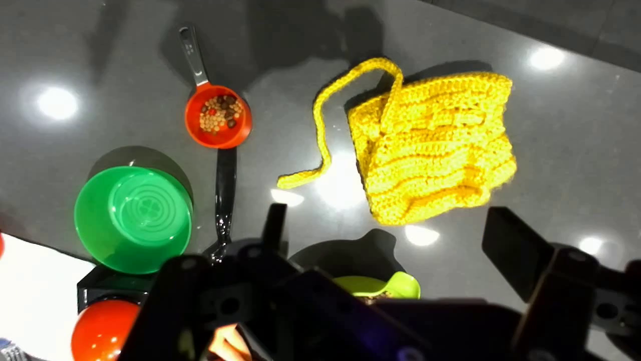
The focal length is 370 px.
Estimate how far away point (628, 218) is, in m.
0.454
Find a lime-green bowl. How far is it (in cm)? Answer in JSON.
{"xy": [403, 286], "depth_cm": 43.5}
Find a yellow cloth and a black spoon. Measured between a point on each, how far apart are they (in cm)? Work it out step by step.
Yellow cloth: at (436, 151), depth ≈ 37.6 cm
Black spoon: at (226, 195), depth ≈ 43.0 cm
Gap in the image plane ≈ 23.4 cm
Depth gap = 43.0 - 37.6 = 5.4 cm
Distance = sqrt(gap in the image plane^2 + depth gap^2) = sqrt(23.4^2 + 5.4^2) = 24.0 cm
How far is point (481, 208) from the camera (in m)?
0.447
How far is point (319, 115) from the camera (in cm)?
40.4
